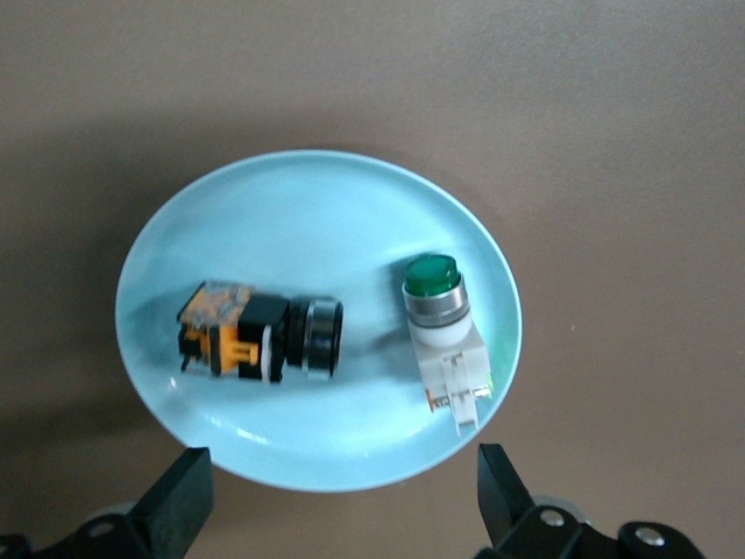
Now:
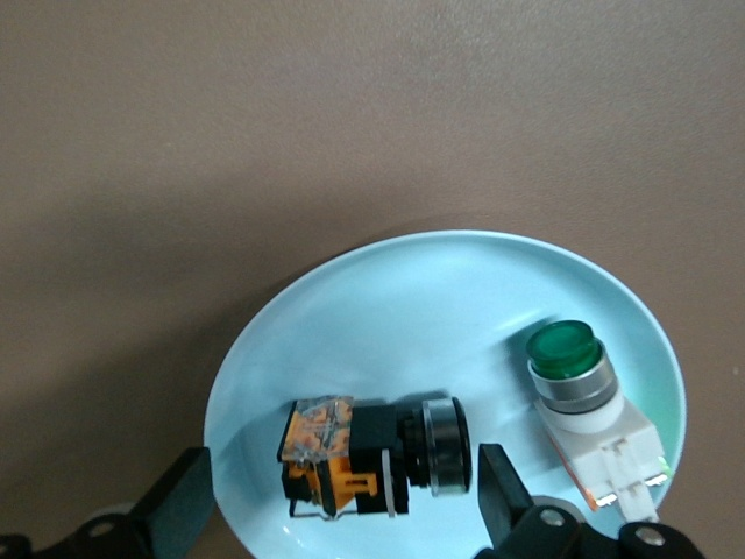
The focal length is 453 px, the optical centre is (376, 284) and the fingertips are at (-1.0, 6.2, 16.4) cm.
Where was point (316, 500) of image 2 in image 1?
[205, 360]
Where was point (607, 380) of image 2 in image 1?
[457, 304]
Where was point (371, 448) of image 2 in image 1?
[257, 324]
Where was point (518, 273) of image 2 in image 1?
[409, 207]
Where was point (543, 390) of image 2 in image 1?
[409, 306]
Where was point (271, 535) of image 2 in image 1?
[163, 387]
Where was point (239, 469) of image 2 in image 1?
[145, 331]
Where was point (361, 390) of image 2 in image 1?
[262, 283]
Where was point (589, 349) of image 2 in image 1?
[449, 276]
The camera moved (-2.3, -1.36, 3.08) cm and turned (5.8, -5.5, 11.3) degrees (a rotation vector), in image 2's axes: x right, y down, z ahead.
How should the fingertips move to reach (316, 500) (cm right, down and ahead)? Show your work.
Match in image 1: (205, 360)
Lens distortion: small
Without the rotation = (205, 360) rotated by (-5.8, 5.5, -11.3) degrees = (272, 433)
Disparity in y = 433 − 500 = -67 px
Pixels from centre = 433 − 284 = 149 px
Depth = (focal length × move down − pixels from centre × move ahead) ÷ disparity = (453 × (-1.36) − 149 × 3.08) ÷ (-67) = (-616.08 − 458.92) ÷ (-67) = -1075 ÷ (-67) = 16.0 cm
Right of the camera = (x − centre x) × depth ÷ focal length = (316 − 376) × 16.0 ÷ 453 = -2.1 cm
Down from the camera = (y − centre y) × depth ÷ focal length = (500 − 284) × 16.0 ÷ 453 = 7.6 cm
From the fingertips = (right, down, depth) − fingertips = (-2.1, 7.6, 16.0) − (-1.0, 6.2, 16.4) = (-1.1, 1.4, -0.4) cm
Between the fingers? maybe
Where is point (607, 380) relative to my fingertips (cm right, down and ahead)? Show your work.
Match in image 1: (457, 304)
Lens distortion: small
Without the rotation = (457, 304) rotated by (-5.8, 5.5, -11.3) degrees = (510, 330)
Disparity in x = 510 − 607 = -97 px
Pixels from centre = 510 − 376 = 134 px
Depth = (focal length × move right − pixels from centre × move ahead) ÷ disparity = (453 × (-2.3) − 134 × 3.08) ÷ (-97) = (-1041.9 − 412.72) ÷ (-97) = -1454.62 ÷ (-97) = 15.0 cm
Right of the camera = (x − centre x) × depth ÷ focal length = (607 − 376) × 15.0 ÷ 453 = 7.6 cm
Down from the camera = (y − centre y) × depth ÷ focal length = (380 − 284) × 15.0 ÷ 453 = 3.2 cm
From the fingertips = (right, down, depth) − fingertips = (7.6, 3.2, 15.0) − (-1.0, 6.2, 16.4) = (8.6, -3.0, -1.4) cm
Between the fingers? no
